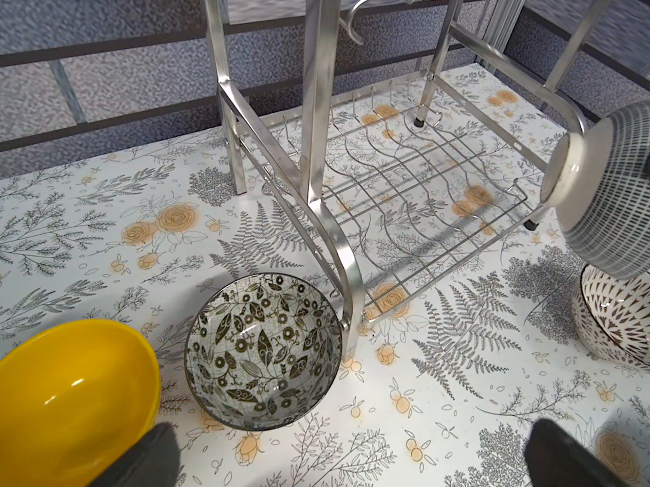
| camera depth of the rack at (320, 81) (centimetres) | 18.7 |
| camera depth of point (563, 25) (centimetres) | 64.5 |
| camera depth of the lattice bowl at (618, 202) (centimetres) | 19.0 |
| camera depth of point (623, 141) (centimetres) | 19.2 |
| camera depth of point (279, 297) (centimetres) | 33.1 |
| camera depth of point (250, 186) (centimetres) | 45.7 |
